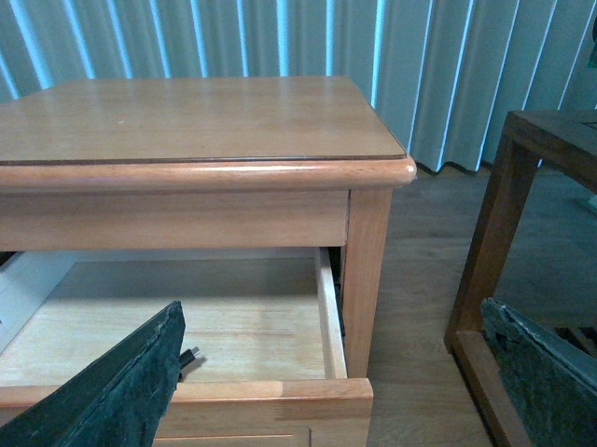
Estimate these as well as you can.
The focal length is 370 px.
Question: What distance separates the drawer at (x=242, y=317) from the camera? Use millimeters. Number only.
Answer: 430

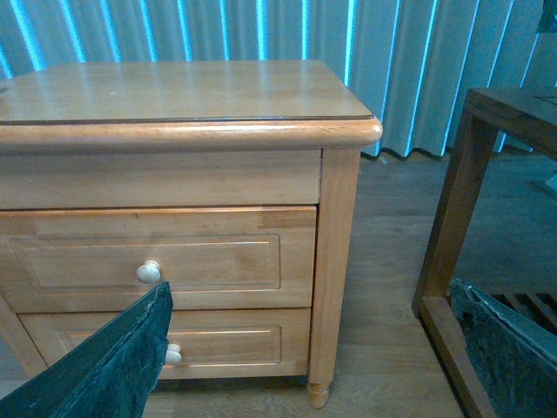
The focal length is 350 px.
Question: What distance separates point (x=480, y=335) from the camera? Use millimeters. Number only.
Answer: 85

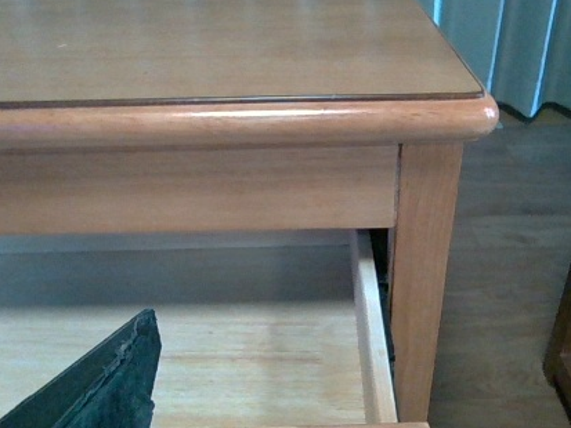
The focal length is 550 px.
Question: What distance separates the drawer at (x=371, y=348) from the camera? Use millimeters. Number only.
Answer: 320

